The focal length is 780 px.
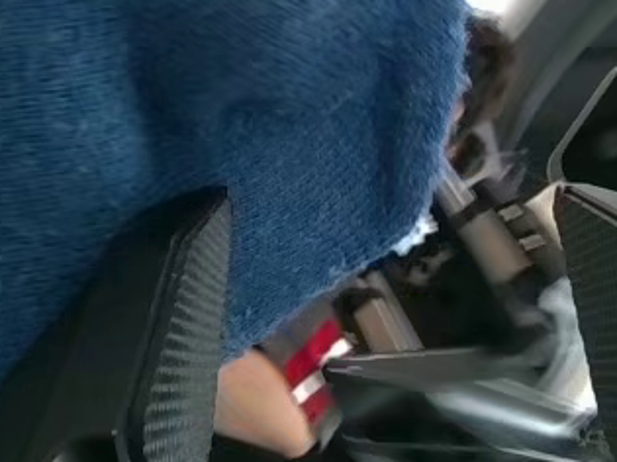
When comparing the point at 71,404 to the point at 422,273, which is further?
the point at 422,273

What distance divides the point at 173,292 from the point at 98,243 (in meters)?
0.01

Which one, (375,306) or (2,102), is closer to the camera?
(2,102)

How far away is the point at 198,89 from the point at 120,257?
22 millimetres

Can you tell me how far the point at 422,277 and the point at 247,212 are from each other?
83mm

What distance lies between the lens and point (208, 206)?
94mm

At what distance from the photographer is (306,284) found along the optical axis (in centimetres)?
11.9

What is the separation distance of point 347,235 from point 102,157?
0.04 m

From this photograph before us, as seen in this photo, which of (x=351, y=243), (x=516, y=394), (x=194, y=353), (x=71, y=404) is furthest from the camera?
(x=516, y=394)

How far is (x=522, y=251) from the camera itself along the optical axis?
171mm

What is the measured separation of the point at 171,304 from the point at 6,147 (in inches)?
0.90

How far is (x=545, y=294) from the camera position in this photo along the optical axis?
167mm

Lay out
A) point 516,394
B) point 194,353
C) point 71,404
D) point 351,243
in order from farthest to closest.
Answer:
point 516,394, point 351,243, point 194,353, point 71,404

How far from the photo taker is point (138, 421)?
0.212 ft

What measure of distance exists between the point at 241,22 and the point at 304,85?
0.01m

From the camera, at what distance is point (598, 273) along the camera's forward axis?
9.5cm

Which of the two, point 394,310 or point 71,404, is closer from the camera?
point 71,404

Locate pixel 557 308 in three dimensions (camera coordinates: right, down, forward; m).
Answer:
(0.053, 0.016, 0.166)

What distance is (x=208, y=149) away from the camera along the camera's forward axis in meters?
0.10

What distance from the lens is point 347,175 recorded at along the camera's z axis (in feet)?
0.36

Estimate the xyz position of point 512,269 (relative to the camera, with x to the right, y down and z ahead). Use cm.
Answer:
(4.4, 0.8, 16.9)

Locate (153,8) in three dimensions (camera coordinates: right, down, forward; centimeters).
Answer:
(-1.7, -2.4, 8.1)

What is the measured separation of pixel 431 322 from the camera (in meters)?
0.18
